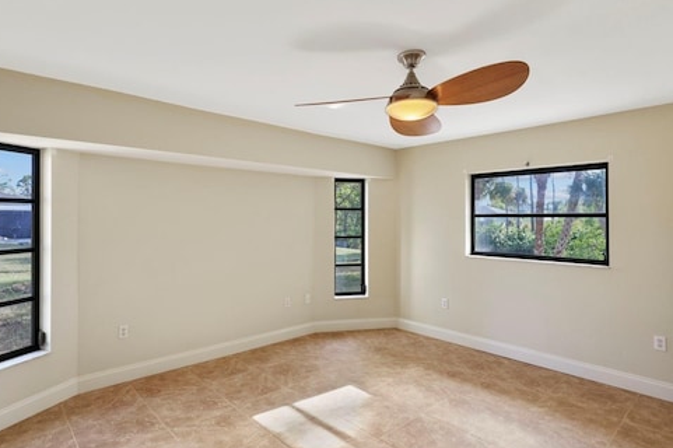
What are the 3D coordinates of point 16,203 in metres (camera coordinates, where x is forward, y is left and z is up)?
(2.96, 2.54, 0.16)

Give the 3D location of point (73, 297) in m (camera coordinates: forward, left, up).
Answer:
(3.24, 2.27, -0.63)

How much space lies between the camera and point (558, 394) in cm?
354

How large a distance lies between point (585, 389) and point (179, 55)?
426 centimetres

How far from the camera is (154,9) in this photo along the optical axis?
1.82 m

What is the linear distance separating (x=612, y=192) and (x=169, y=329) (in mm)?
4459

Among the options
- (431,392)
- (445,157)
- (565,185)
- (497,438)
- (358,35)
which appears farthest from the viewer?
(445,157)

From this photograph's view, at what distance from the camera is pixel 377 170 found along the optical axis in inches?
205

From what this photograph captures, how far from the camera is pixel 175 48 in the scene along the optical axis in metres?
2.23

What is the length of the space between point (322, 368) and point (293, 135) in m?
2.48

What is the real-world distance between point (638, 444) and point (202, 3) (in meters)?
3.78

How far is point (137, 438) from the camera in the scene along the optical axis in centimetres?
262

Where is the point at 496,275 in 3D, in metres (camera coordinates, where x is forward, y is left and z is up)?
(4.56, -1.80, -0.58)

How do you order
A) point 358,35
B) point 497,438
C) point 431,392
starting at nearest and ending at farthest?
1. point 358,35
2. point 497,438
3. point 431,392

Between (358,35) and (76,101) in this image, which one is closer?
(358,35)

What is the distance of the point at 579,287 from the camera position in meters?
3.96

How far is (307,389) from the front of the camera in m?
3.50

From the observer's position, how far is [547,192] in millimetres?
4325

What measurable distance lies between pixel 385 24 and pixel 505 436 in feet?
9.14

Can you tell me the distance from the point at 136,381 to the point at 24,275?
1353mm

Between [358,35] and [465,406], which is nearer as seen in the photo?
[358,35]

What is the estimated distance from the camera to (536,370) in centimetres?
408
